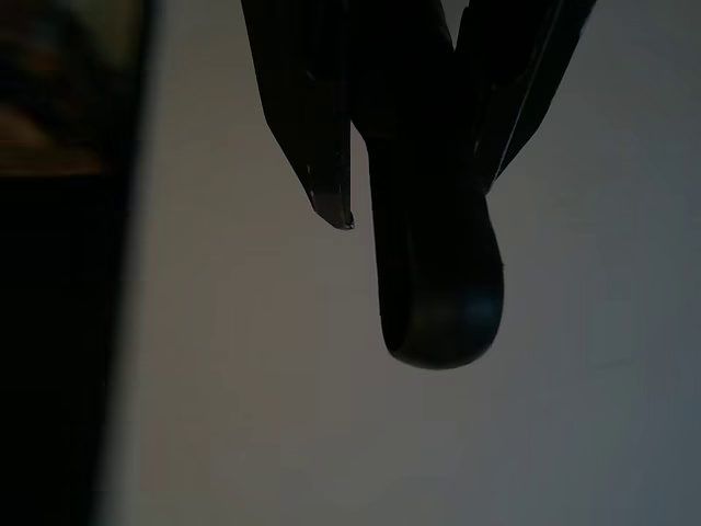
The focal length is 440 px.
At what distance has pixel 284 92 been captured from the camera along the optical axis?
0.066 metres

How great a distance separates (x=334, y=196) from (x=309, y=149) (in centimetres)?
1.2

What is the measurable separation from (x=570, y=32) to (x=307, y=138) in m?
0.042

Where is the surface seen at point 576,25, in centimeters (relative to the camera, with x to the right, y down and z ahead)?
(3.2, -3.5, 6.1)

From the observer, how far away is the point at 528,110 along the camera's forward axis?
0.229 feet

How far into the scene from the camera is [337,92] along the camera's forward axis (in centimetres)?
6.4

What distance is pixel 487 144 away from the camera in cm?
7.5

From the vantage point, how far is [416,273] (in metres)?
0.063

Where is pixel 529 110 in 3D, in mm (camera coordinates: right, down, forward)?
(29, -26, 70)

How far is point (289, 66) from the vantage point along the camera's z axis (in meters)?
0.062

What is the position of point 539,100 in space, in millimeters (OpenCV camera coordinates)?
(30, -27, 69)

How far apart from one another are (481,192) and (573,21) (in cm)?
2.6

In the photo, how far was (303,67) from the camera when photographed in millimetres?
62

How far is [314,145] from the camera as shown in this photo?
73 millimetres

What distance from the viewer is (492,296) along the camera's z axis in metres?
0.063
